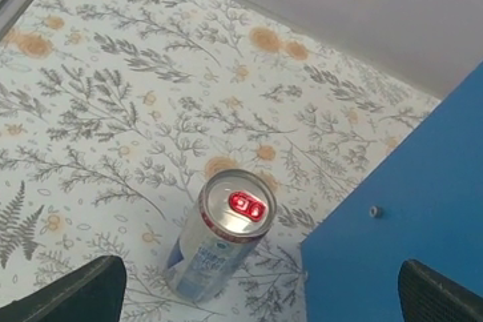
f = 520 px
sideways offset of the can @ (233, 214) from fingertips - 18mm to the left.
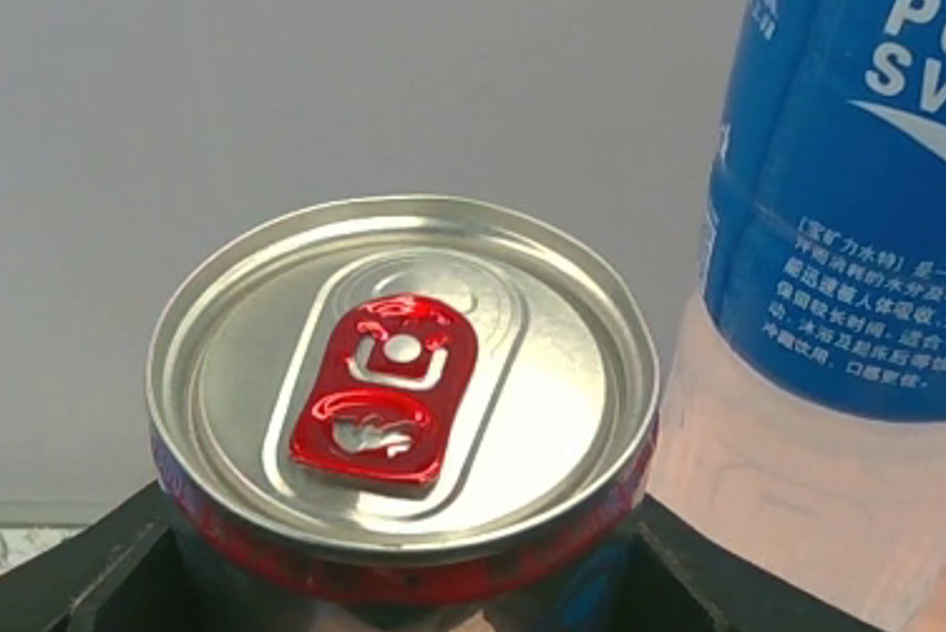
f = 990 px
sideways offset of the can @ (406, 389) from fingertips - 1mm to the right.
